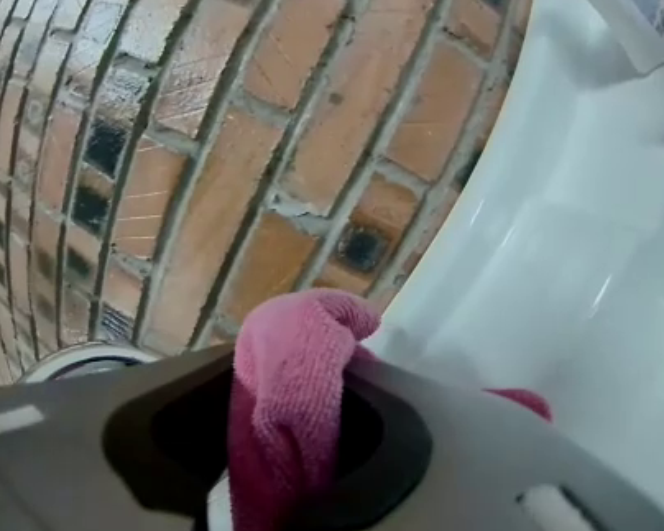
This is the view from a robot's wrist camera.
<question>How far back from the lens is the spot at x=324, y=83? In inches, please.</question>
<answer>5.9</answer>
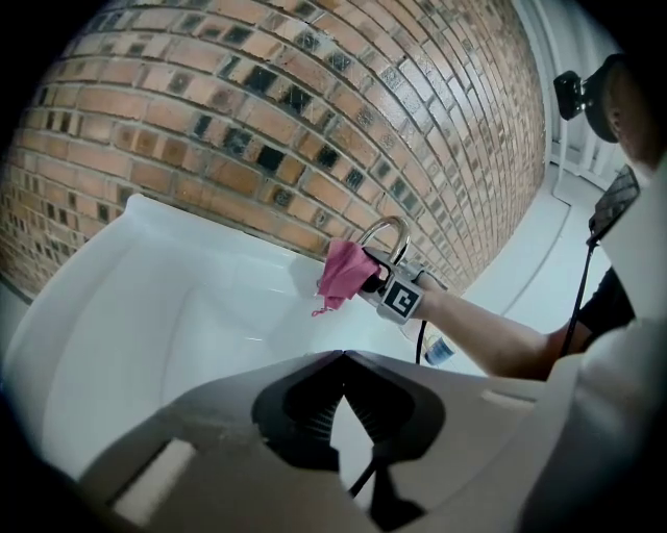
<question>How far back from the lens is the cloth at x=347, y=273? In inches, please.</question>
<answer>12.0</answer>
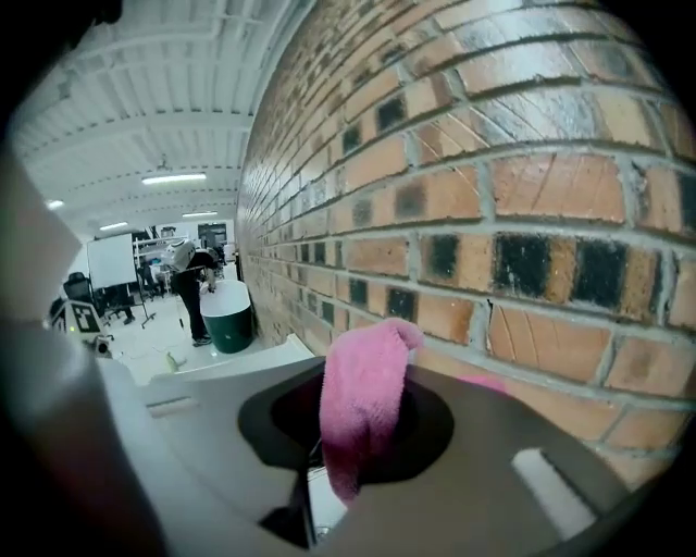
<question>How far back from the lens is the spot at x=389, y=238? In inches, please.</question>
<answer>7.6</answer>
